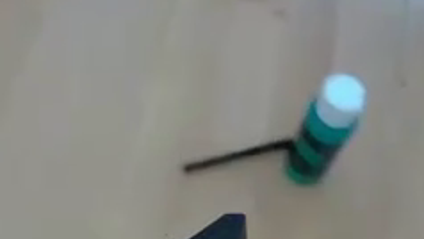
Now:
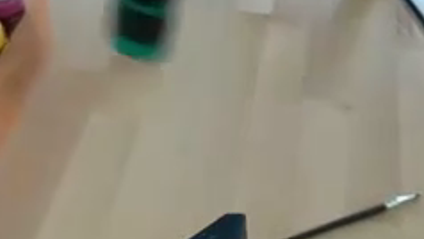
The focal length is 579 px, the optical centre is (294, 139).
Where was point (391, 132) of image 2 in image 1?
[324, 49]
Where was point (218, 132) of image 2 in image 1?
[133, 31]
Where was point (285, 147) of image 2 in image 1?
[208, 53]
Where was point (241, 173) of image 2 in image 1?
[155, 79]
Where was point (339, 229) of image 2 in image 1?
[257, 148]
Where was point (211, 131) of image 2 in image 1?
[125, 28]
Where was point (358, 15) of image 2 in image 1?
out of view
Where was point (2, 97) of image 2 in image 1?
out of view
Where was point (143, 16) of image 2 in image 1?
moved
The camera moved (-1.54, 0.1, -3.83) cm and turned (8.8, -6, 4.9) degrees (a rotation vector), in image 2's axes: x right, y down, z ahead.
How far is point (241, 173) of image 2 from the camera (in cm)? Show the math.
Same point in image 1: (155, 79)
Lens distortion: small
Corrected for the turn = (155, 79) rotated by (-8.8, 6, -4.9) degrees = (217, 178)
Parallax in x = 217 - 241 = -24 px
Pixels from centre = 217 - 294 = -77 px
Depth = (focal length × move right - pixels from centre × move ahead) / parallax = (579 × (-1.54) - (-77) × (-3.83)) / (-24) = (-891.66 - 294.91) / (-24) = -1186.57 / (-24) = 49.4 cm
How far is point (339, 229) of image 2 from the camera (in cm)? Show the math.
Same point in image 1: (257, 148)
Lens distortion: small
Corrected for the turn = (257, 148) rotated by (-8.8, 6, -4.9) degrees = (322, 238)
Parallax in x = 322 - 339 = -17 px
Pixels from centre = 322 - 294 = 28 px
Depth = (focal length × move right - pixels from centre × move ahead) / parallax = (579 × (-1.54) - 28 × (-3.83)) / (-17) = (-891.66 - (-107.24)) / (-17) = -784.42 / (-17) = 46.1 cm
